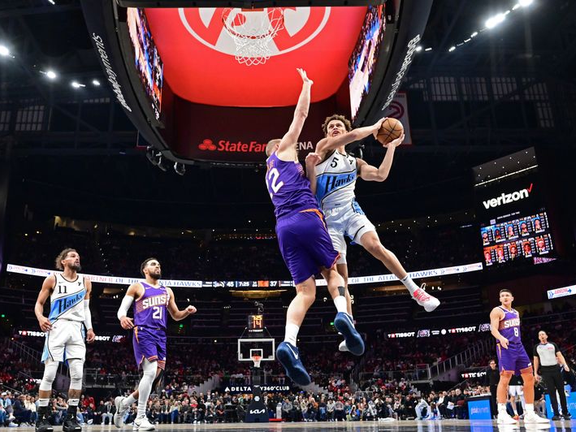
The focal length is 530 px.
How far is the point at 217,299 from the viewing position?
35853 millimetres

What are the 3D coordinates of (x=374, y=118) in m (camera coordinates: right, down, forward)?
(1.11, -1.26, 6.79)

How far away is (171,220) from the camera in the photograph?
3663cm

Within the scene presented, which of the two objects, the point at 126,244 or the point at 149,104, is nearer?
the point at 149,104

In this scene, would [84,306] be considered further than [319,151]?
Yes

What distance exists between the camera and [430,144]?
82.7ft

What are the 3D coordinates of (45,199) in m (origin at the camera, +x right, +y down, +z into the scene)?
(-15.15, -1.04, 32.92)

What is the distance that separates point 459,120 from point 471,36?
20.9 ft

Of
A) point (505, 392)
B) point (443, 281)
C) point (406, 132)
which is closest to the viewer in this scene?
point (505, 392)

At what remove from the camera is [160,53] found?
24.2ft

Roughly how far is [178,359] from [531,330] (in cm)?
1968

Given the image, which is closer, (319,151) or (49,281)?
(319,151)

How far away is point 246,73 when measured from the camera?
7.67m

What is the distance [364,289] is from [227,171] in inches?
514

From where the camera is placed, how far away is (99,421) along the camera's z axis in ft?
69.6

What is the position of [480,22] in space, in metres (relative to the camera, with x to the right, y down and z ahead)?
(6.83, -6.87, 18.83)

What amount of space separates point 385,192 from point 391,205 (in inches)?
42.4

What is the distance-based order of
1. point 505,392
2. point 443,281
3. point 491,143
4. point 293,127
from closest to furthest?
point 293,127
point 505,392
point 491,143
point 443,281

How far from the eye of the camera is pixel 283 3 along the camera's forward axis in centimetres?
511

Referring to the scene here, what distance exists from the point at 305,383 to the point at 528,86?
22336 millimetres

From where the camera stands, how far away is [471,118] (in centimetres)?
2270

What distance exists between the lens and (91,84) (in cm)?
2217

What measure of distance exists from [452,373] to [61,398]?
18725 mm
